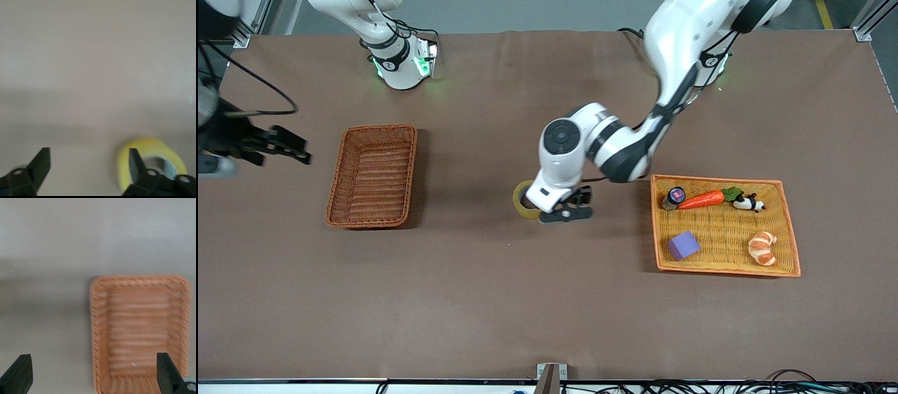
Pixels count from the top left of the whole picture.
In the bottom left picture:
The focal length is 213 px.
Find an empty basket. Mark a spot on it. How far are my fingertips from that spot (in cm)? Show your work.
Where the fingertips would meet: pixel (94, 356), depth: about 16.4 cm
Empty basket: pixel (140, 333), depth: about 60.1 cm
Forward = object depth - fingertip depth = 60.1 - 16.4 = 43.7 cm
Right of the fingertips: about 10.1 cm
Down from the fingertips: about 9.4 cm
Distance = sqrt(forward^2 + right^2 + down^2) = sqrt(43.7^2 + 10.1^2 + 9.4^2) = 45.8 cm
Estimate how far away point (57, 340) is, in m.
0.618
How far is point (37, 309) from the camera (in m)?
0.608
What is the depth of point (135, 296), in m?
0.586
